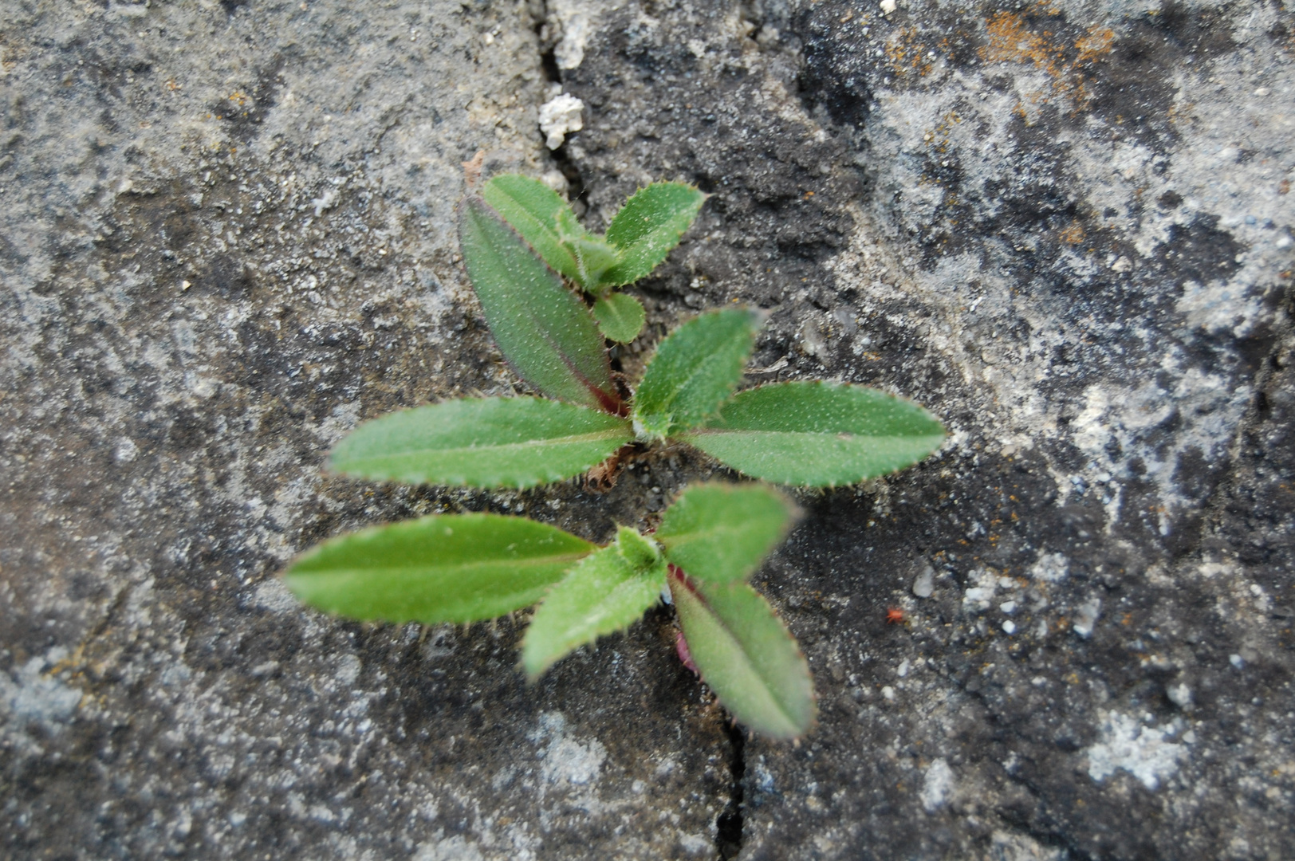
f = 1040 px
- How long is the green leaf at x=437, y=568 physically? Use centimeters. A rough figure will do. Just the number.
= 3
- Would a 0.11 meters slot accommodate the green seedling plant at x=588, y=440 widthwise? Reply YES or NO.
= YES
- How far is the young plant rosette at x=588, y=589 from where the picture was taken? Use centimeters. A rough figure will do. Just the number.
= 10
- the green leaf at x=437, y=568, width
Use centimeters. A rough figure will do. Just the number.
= 1
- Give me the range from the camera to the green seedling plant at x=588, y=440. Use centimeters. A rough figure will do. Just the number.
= 11
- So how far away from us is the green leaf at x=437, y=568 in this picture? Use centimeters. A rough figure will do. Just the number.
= 9
